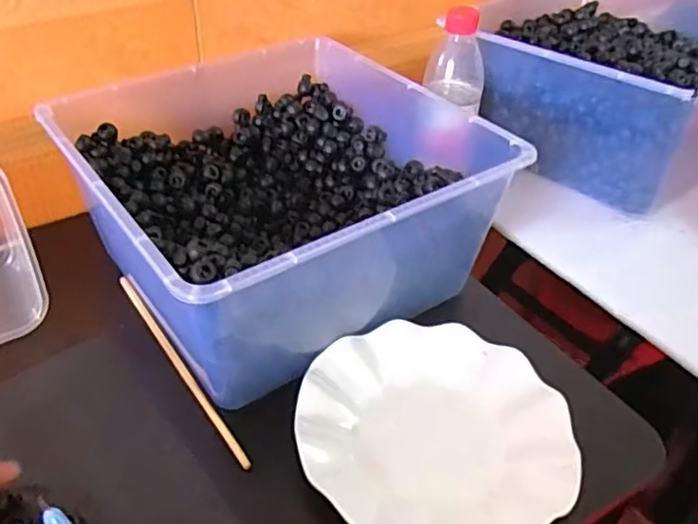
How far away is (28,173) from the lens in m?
0.62

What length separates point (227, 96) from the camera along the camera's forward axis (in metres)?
0.64

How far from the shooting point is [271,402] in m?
0.48

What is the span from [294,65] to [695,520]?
0.81 metres

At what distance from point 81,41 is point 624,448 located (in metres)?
0.55

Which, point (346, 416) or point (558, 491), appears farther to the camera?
point (346, 416)

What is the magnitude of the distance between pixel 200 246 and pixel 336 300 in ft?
0.34

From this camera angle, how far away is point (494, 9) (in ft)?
2.60

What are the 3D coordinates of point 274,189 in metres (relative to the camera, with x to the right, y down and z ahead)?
(-0.073, -0.071, 0.628)

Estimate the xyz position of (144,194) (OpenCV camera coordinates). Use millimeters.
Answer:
(-178, -59, 550)

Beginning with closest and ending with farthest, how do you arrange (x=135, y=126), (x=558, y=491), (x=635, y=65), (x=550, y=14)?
(x=558, y=491)
(x=135, y=126)
(x=635, y=65)
(x=550, y=14)

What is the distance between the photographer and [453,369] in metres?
0.49

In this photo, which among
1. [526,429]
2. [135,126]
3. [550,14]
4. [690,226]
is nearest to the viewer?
[526,429]

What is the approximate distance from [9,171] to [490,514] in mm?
523

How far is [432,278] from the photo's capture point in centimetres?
53.4

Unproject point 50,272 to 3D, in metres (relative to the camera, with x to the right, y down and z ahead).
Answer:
(-0.262, 0.010, 0.551)

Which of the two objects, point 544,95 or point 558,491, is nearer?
point 558,491

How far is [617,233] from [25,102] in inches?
22.50

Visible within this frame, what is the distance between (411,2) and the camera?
0.75m

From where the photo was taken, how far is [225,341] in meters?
0.41

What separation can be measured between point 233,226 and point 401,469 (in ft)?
0.89

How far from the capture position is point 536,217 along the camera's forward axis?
0.65 meters

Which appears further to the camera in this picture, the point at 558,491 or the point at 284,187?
the point at 284,187
